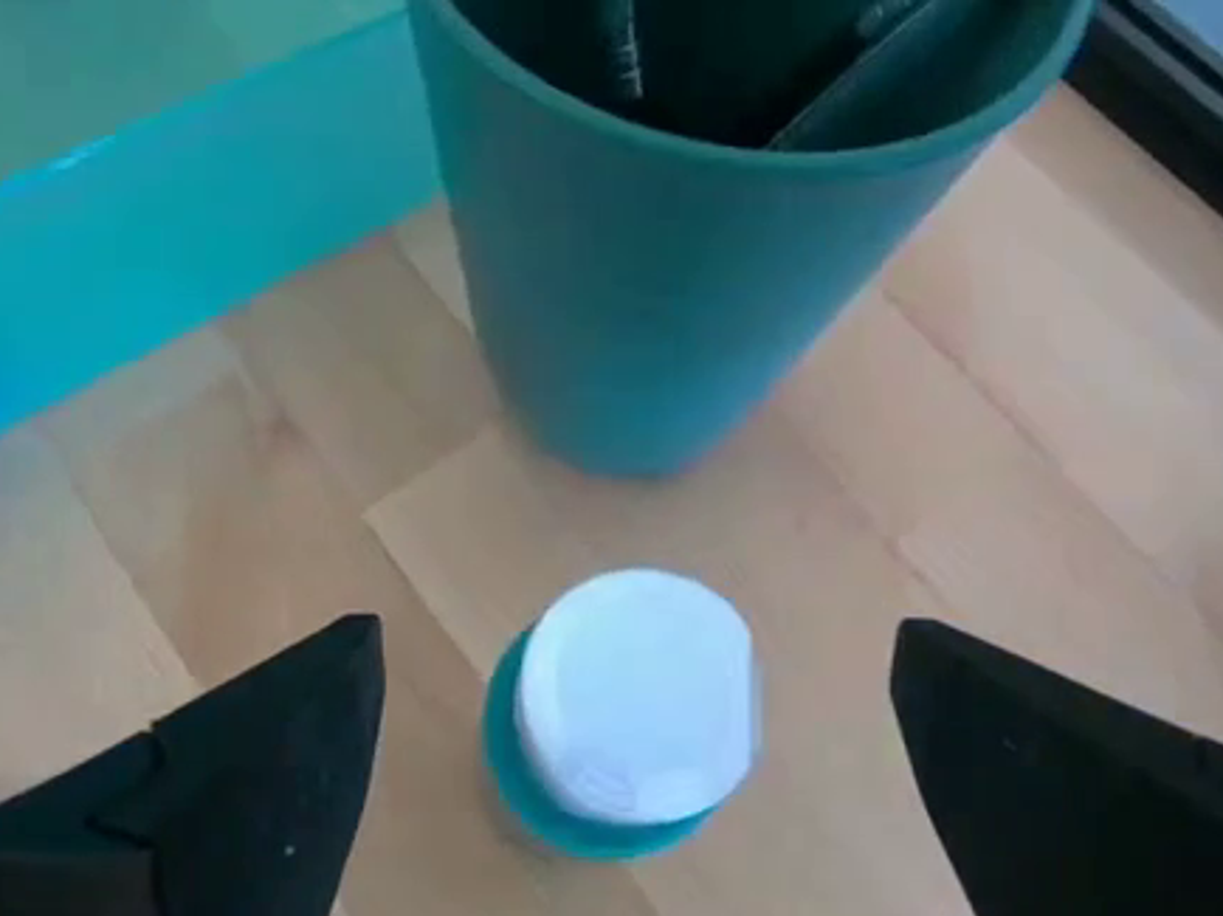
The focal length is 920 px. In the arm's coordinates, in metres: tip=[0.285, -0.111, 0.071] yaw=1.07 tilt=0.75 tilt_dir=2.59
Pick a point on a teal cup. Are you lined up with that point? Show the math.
Teal cup: pixel (736, 198)
Going straight down, the gripper lands at: (650, 656)
Error right in the image ≈ 0.006 m
Error up in the image ≈ 0.045 m
Image right, in the arm's axes = (cos(yaw), sin(yaw)) = (cos(1.07), sin(1.07)) = (0.480, 0.877)
Image up, in the arm's axes = (-sin(yaw), cos(yaw)) = (-0.877, 0.480)
Move = error right × image right + error up × image up = 0.006 × (0.480, 0.877) + 0.045 × (-0.877, 0.480) = (-0.037, 0.027) m
Target = tip + move = (0.285, -0.111) + (-0.037, 0.027) = (0.248, -0.084) m
Distance to move = √((-0.037)² + 0.027²) = 0.046 m
Lined up (within 0.02 m)? 0.046 ≥ 0.02, so no
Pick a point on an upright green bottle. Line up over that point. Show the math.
Upright green bottle: pixel (629, 708)
Going straight down, the gripper lands at: (650, 656)
Error right in the image ≈ -0.005 m
Error up in the image ≈ -0.008 m
Image right, in the arm's axes = (cos(yaw), sin(yaw)) = (cos(1.07), sin(1.07)) = (0.480, 0.877)
Image up, in the arm's axes = (-sin(yaw), cos(yaw)) = (-0.877, 0.480)
Move = error right × image right + error up × image up = -0.005 × (0.480, 0.877) + (-0.008) × (-0.877, 0.480) = (0.005, -0.008) m
Target = tip + move = (0.285, -0.111) + (0.005, -0.008) = (0.290, -0.119) m
Distance to move = √(0.005² + (-0.008)²) = 0.009 m
Already lined up (within 0.02 m)? 0.009 < 0.02, so yes
